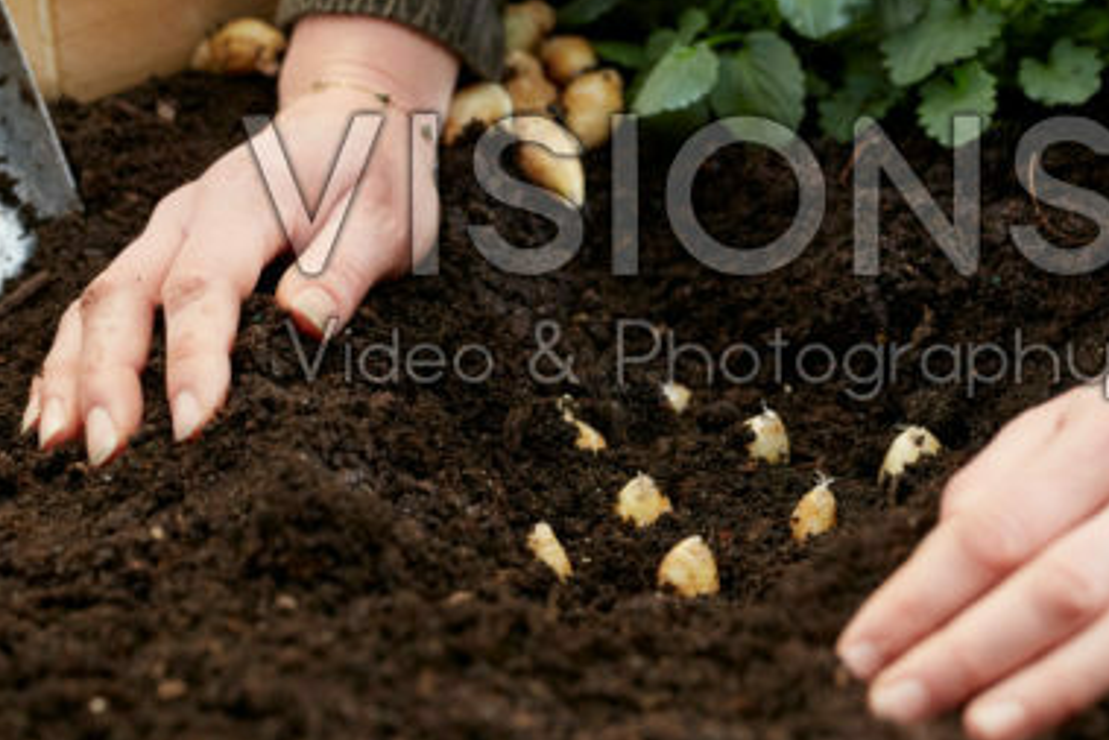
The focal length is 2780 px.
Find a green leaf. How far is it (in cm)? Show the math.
Pixel: (937, 39)
Edges: (888, 65), (993, 16)
Size in the image = √((993 − 888)² + (65 − 16)²) = 116 px
True size ≈ 4.4 cm
Depth = focal length × true size ÷ size in the image = 2780 × 4.4 ÷ 116 = 105.4 cm
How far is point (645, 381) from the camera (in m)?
0.99
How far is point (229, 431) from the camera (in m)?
0.89
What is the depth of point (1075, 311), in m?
0.98
